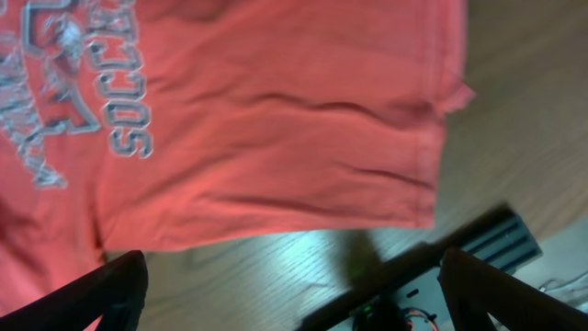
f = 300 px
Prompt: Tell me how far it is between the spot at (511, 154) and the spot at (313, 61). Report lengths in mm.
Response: 248 mm

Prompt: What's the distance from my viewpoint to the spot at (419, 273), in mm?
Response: 352 mm

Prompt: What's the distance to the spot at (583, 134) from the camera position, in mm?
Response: 329 mm

